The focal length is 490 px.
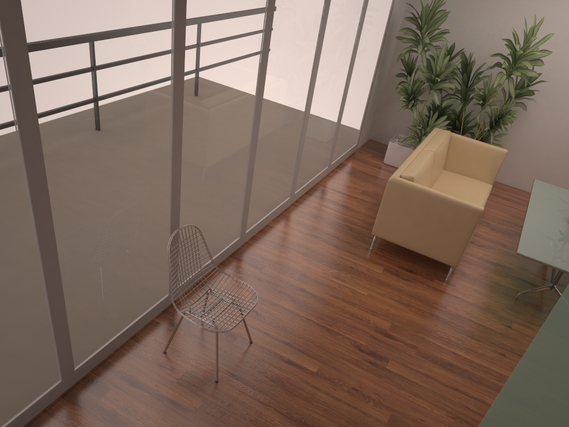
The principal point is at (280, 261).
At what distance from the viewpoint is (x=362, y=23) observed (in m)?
5.15

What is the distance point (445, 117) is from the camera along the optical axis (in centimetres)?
612

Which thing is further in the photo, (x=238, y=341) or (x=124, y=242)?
(x=238, y=341)

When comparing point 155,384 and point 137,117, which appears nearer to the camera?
point 137,117

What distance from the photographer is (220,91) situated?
3.30m

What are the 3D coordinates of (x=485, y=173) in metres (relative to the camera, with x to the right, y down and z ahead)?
(2.37, -1.02, 5.68)

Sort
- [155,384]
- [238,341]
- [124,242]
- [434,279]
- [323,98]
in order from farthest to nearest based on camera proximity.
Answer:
[323,98] → [434,279] → [238,341] → [155,384] → [124,242]

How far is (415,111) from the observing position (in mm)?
6104

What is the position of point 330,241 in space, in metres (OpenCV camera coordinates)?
(0.50, -0.20, 4.93)

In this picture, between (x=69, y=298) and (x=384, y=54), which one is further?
(x=384, y=54)

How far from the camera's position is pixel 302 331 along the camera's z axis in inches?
151

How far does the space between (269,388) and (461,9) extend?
5.34 meters

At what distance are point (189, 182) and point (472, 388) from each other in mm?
2532

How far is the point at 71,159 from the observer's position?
2.38m

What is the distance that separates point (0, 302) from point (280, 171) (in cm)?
299

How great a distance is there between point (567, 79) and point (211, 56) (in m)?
4.87

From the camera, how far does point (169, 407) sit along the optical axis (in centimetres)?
310

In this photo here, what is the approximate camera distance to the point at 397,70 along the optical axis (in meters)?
6.75

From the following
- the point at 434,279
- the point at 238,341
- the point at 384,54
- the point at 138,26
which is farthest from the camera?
the point at 384,54

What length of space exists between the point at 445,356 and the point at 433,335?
224 mm

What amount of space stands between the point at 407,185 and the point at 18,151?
10.7 feet

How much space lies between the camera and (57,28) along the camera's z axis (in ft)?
6.67

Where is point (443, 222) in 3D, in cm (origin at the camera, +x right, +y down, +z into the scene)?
(146, -35, 443)
